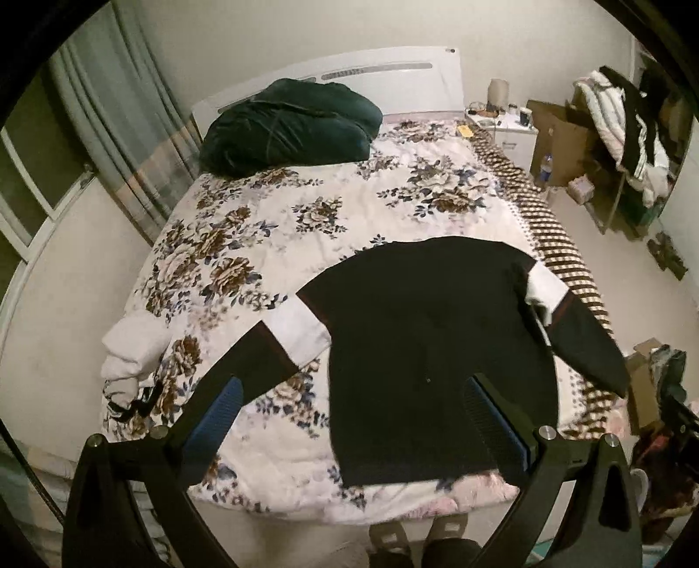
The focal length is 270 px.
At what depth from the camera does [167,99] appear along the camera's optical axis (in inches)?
41.92

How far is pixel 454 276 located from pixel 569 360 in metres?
0.362

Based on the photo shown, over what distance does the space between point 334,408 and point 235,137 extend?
1209 mm

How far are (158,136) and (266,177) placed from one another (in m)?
0.896

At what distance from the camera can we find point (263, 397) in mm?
570

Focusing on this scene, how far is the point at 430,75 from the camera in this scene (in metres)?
1.135

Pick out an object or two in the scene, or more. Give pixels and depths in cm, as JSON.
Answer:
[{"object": "pale garment", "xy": [131, 344], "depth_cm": 59.5}, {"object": "black sweater", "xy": [437, 344], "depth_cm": 55.4}, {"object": "floral bed cover", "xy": [270, 244], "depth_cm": 83.1}]

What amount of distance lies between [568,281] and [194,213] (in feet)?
4.814

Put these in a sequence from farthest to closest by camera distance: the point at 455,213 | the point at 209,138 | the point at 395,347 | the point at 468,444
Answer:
the point at 209,138, the point at 455,213, the point at 395,347, the point at 468,444

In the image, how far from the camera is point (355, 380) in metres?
0.555

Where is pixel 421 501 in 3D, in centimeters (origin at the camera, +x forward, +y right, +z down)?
(41.8, 14.4, 41.8)

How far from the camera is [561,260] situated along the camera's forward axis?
0.601 m

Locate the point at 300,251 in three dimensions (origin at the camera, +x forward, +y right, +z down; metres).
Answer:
(0.788, -0.150, -0.134)

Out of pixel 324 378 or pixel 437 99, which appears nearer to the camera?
pixel 324 378

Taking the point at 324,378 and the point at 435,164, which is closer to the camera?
the point at 324,378

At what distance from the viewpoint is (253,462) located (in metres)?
0.507

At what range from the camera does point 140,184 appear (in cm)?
102.1

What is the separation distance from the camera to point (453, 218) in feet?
2.458
